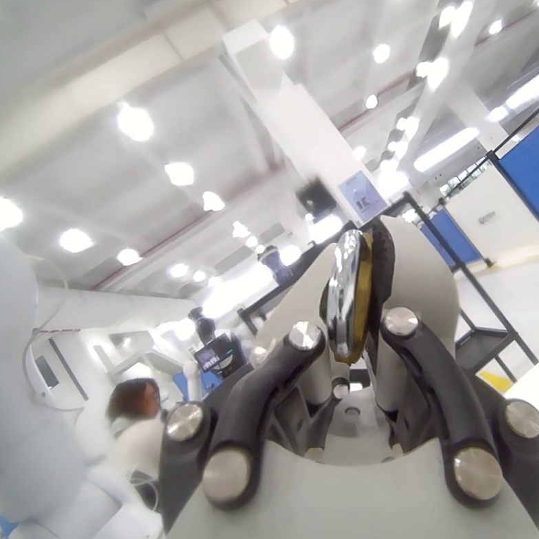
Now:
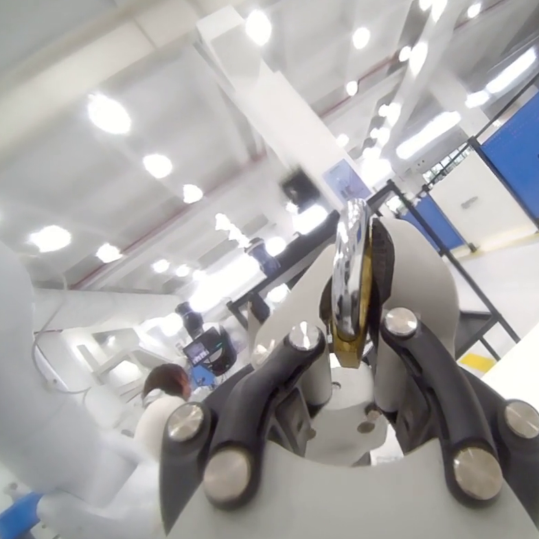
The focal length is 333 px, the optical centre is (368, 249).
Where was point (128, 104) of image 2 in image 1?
[153, 113]
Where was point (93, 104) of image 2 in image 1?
[121, 112]
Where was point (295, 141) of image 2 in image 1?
[313, 153]
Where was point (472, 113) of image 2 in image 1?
[491, 128]
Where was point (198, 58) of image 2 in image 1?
[223, 70]
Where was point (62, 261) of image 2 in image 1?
[85, 262]
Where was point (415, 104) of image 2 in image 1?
[434, 118]
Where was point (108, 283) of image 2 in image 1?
[126, 285]
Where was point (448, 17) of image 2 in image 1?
[469, 33]
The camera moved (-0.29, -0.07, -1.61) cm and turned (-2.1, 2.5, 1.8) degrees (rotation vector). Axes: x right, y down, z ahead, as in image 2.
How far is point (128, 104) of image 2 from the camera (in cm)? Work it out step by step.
Same point in image 1: (153, 113)
Lens distortion: too large to triangulate
Depth by eye ≈ 353.9 cm
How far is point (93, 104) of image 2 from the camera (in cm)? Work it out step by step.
Same point in image 1: (121, 112)
Lens distortion: too large to triangulate
Depth by eye ≈ 322.1 cm
